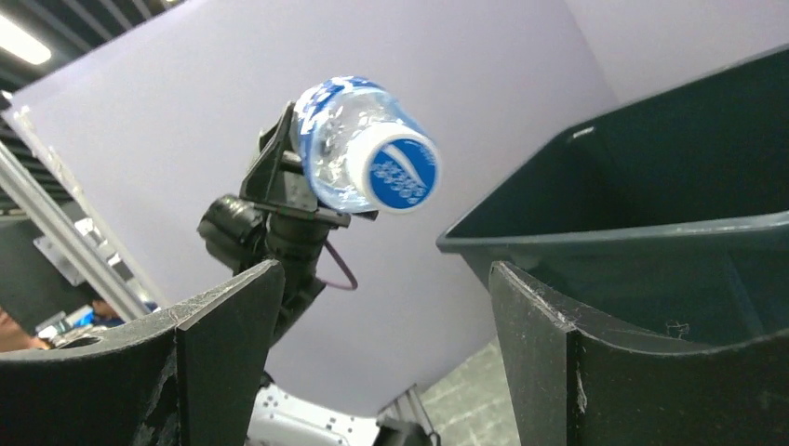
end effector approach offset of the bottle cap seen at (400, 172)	0.017 meters
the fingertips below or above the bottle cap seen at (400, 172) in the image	below
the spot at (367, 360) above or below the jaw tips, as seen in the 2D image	below
